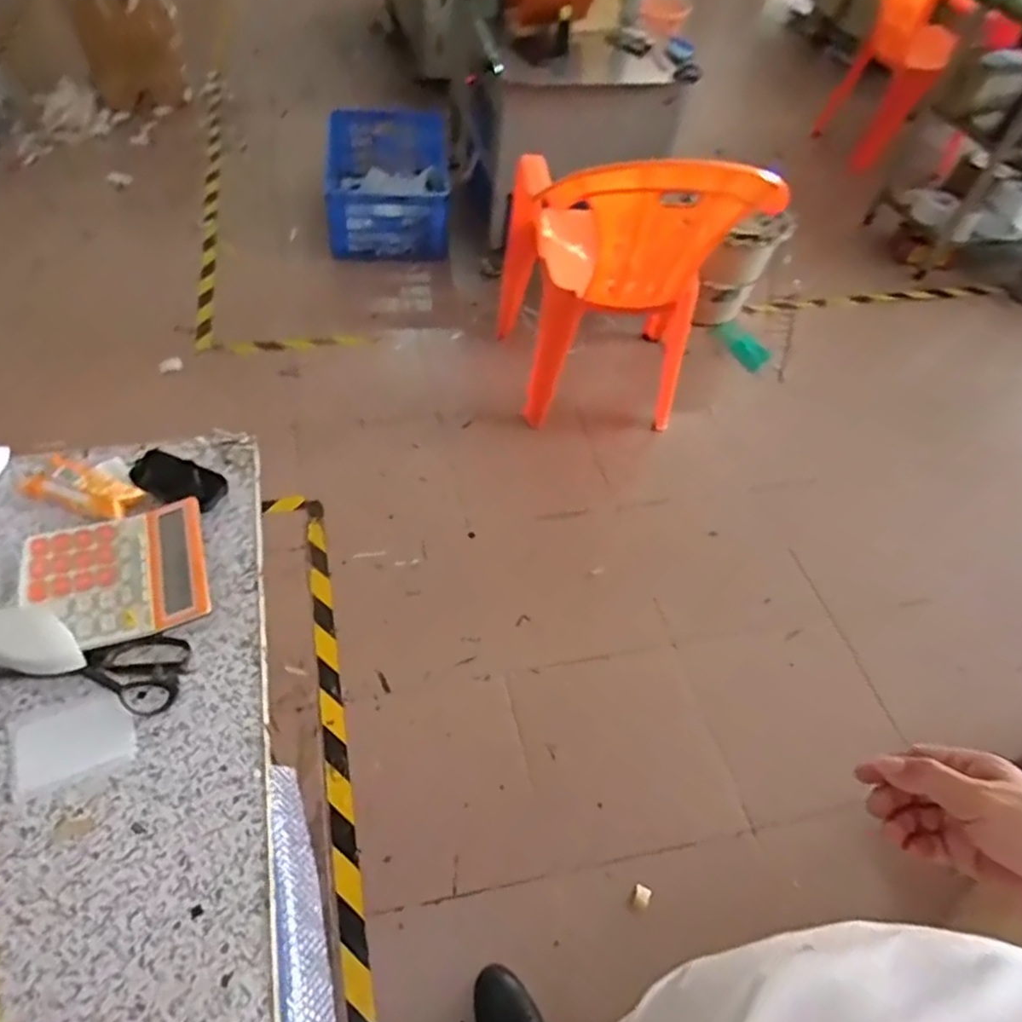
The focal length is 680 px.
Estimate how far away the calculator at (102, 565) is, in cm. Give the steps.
Opposite edges: (18, 603), (205, 558)
True size: about 19.5 cm
Size in the image = sqrt((205 - 18)^2 + (603 - 558)^2) = 192 px
Depth = focal length * true size / size in the image = 680 * 19.5 / 192 = 69.1 cm
